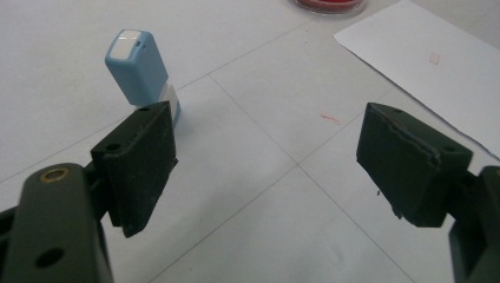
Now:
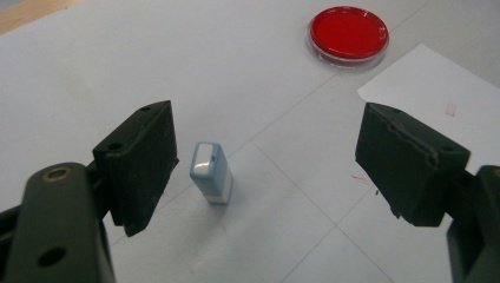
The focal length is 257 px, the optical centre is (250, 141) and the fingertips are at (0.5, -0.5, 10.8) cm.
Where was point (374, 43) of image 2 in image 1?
out of view
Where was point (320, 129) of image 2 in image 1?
[289, 68]
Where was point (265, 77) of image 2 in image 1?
[234, 16]
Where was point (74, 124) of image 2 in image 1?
out of view
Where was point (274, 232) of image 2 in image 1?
[222, 169]
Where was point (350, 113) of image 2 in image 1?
[325, 56]
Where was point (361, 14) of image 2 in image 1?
out of view
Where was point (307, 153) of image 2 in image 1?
[271, 90]
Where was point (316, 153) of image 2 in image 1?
[282, 91]
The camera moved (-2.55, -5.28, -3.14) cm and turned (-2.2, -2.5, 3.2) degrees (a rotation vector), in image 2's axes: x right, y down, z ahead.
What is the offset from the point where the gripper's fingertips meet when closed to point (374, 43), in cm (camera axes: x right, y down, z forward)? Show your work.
Match in image 1: out of view, so can't triangulate
Depth ≈ 24.6 cm
Right of the camera ≈ 12.0 cm
Down from the camera ≈ -9.5 cm
From the fingertips = (right, down, depth) - fingertips = (12.0, -9.5, 24.6) - (0.5, -0.5, 10.8) = (11.5, -9.0, 13.8) cm
If I closed now, would that point be between the fingertips? no
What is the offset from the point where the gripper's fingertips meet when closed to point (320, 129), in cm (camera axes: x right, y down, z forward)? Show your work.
Match in image 1: (289, 68)
Lens distortion: small
Corrected for the turn = (289, 68) rotated by (2.2, 2.5, -3.2) degrees = (297, 54)
Disparity in y = 54 - 129 = -75 px
Pixels from centre = 54 - 141 = -87 px
Depth = (focal length × move down - pixels from centre × move ahead) / disparity = (257 × (-5.28) - (-87) × (-3.14)) / (-75) = (-1356.96 - 273.18) / (-75) = -1630.14 / (-75) = 21.7 cm
Right of the camera = (x - centre x) × depth / focal length = (320 - 250) × 21.7 / 257 = 5.9 cm
Down from the camera = (y - centre y) × depth / focal length = (129 - 141) × 21.7 / 257 = -1.0 cm
From the fingertips = (right, down, depth) - fingertips = (5.9, -1.0, 21.7) - (0.5, -0.5, 10.8) = (5.4, -0.5, 10.9) cm
If I closed now, would that point be between the fingertips? no
